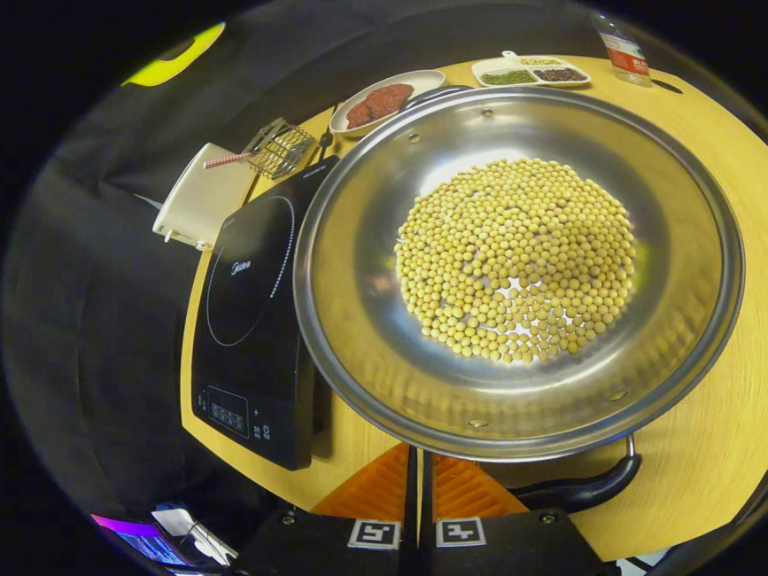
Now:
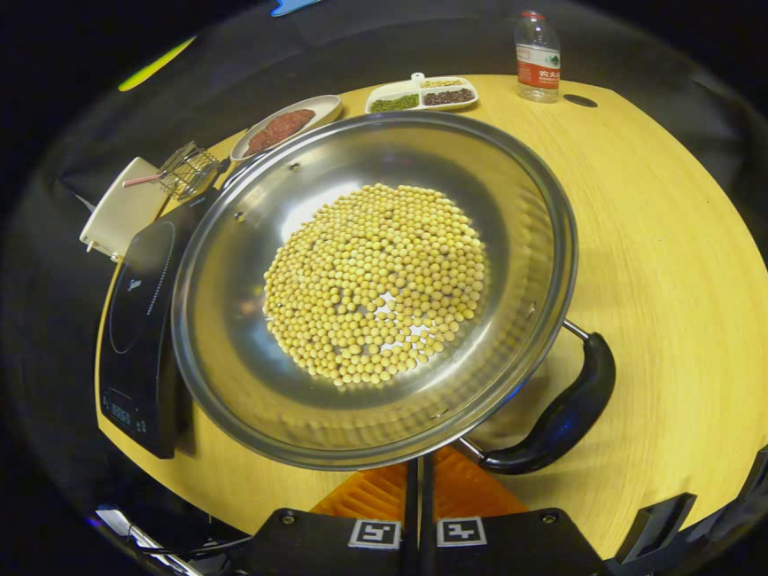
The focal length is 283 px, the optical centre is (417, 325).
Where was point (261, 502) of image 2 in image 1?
hidden
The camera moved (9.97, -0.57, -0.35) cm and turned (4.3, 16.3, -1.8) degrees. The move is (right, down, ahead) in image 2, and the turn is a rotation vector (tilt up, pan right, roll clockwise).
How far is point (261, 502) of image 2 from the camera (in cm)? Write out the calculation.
Same point in image 1: hidden, so can't triangulate
Depth ≈ 17.5 cm
